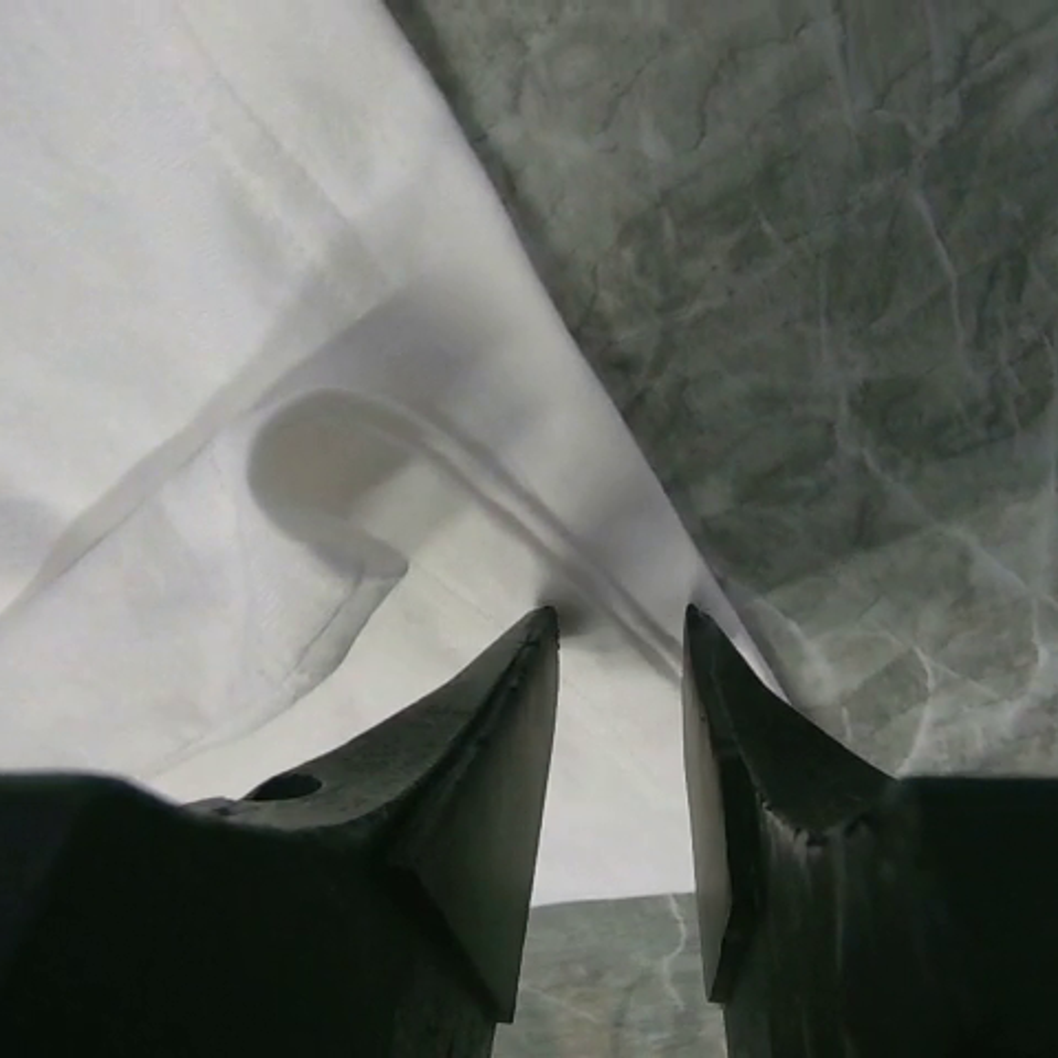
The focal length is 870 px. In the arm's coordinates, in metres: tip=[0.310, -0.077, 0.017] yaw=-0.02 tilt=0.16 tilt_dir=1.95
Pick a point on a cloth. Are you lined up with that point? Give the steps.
Cloth: pixel (274, 435)
Where the gripper would land: (618, 620)
Offset right in the picture ≈ -0.051 m
Offset up in the picture ≈ 0.038 m
Picture right, in the arm's axes = (cos(yaw), sin(yaw)) = (cos(-0.02), sin(-0.02)) = (1.000, -0.020)
Picture up, in the arm's axes = (-sin(yaw), cos(yaw)) = (0.020, 1.000)
Move = offset right × picture right + offset up × picture up = -0.051 × (1.000, -0.020) + 0.038 × (0.020, 1.000) = (-0.050, 0.039) m
Target = tip + move = (0.310, -0.077) + (-0.050, 0.039) = (0.260, -0.038) m
Length of the move = √((-0.050)² + 0.039²) = 0.063 m
Lined up (within 0.02 m)? 0.063 ≥ 0.02, so no
